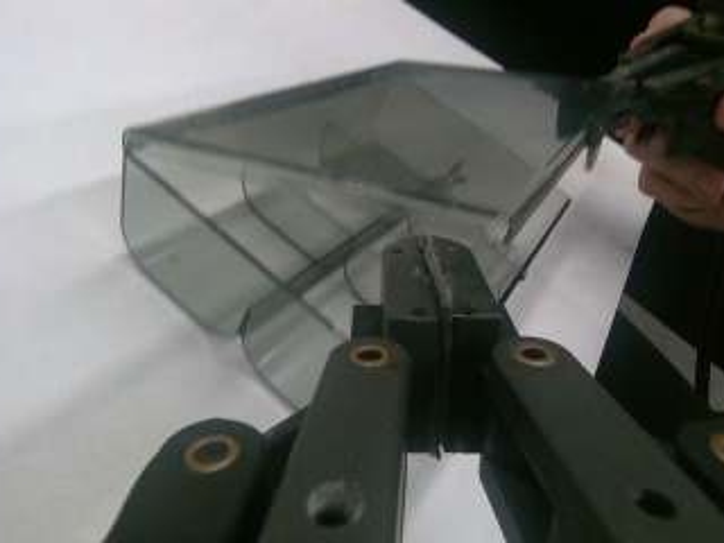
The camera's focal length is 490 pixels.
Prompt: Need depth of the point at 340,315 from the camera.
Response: 199mm

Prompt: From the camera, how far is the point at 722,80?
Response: 230mm

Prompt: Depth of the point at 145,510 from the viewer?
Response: 51mm

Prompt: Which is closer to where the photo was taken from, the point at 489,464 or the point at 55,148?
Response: the point at 489,464

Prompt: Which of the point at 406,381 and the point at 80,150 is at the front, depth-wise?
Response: the point at 406,381

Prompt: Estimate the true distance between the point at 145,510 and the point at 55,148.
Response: 202mm

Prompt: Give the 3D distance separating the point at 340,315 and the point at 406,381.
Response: 130mm

